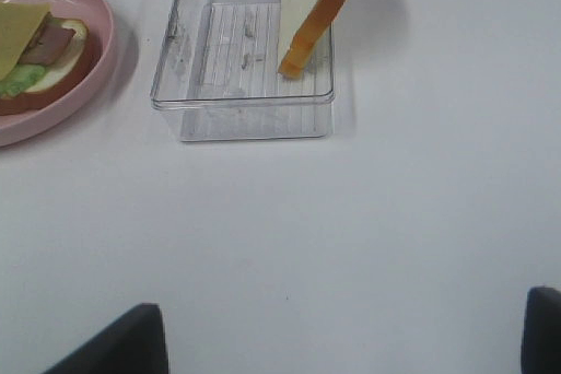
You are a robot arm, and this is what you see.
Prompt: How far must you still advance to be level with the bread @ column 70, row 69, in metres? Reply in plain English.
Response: The forward distance from the fingertips along the tool axis to the bread @ column 70, row 69 is 0.357 m.

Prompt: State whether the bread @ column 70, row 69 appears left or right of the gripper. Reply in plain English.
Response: In this image, the bread @ column 70, row 69 sits on the gripper's left.

